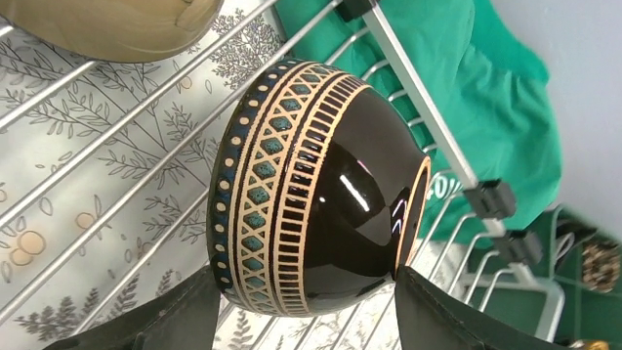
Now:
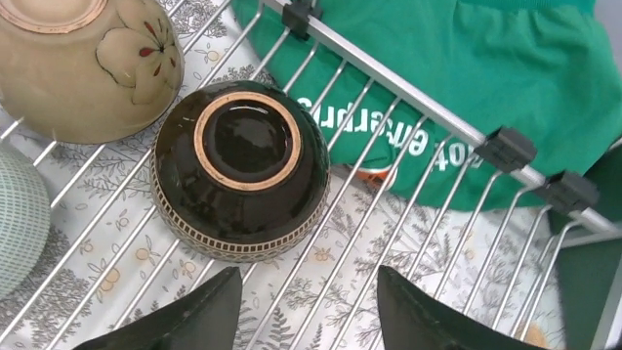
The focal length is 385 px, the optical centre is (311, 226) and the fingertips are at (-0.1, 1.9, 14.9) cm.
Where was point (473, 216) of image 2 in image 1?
[423, 243]
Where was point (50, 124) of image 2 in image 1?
out of view
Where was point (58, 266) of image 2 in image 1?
out of view
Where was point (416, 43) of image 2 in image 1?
[445, 70]
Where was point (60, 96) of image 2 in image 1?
out of view
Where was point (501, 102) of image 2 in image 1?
[474, 147]
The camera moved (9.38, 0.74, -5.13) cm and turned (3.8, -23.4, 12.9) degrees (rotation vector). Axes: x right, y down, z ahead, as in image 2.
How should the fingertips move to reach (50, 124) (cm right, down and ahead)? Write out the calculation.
Same point in image 1: out of view, so can't triangulate
Depth ≈ 21.1 cm
Right of the camera ≈ -14.6 cm
Down from the camera ≈ -5.6 cm
From the fingertips = (right, down, depth) − fingertips = (-14.6, -5.6, 21.1) − (-0.1, 1.9, 14.9) = (-14.5, -7.5, 6.2) cm
Is that point where the fingertips would close? no
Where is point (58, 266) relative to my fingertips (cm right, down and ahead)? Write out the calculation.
Same point in image 1: out of view, so can't triangulate
Depth ≈ 24.2 cm
Right of the camera ≈ -16.2 cm
Down from the camera ≈ 2.6 cm
From the fingertips = (right, down, depth) − fingertips = (-16.2, 2.6, 24.2) − (-0.1, 1.9, 14.9) = (-16.1, 0.7, 9.3) cm
Is that point where the fingertips would close? no
